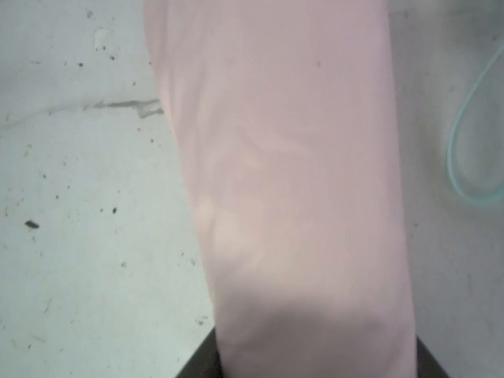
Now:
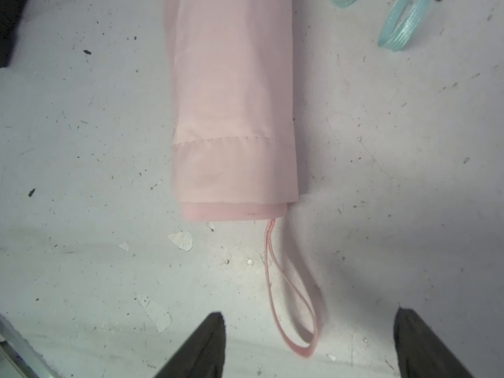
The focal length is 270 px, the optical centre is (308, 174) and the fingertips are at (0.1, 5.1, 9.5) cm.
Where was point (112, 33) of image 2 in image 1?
[72, 197]
